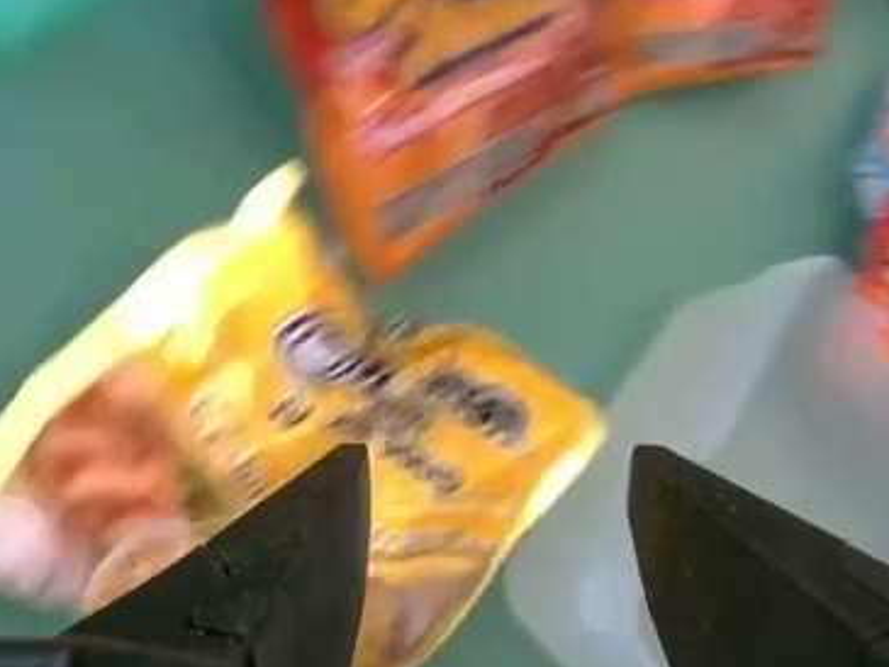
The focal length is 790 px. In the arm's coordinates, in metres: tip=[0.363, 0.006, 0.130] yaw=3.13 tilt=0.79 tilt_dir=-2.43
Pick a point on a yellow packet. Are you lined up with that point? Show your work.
Yellow packet: at (254, 444)
Going straight down, the gripper lands at: (246, 471)
Error right in the image ≈ 0.002 m
Error up in the image ≈ 0.006 m
Image right, in the arm's axes = (cos(yaw), sin(yaw)) = (cos(3.13), sin(3.13)) = (-1.000, 0.012)
Image up, in the arm's axes = (-sin(yaw), cos(yaw)) = (-0.012, -1.000)
Move = error right · image right + error up · image up = 0.002 · (-1.000, 0.012) + 0.006 · (-0.012, -1.000) = (-0.002, -0.006) m
New position = tip + move = (0.363, 0.006) + (-0.002, -0.006) = (0.361, 0.000) m
Length of the move = √((-0.002)² + (-0.006)²) = 0.006 m
Lined up (within 0.02 m)? 0.006 < 0.02, so yes
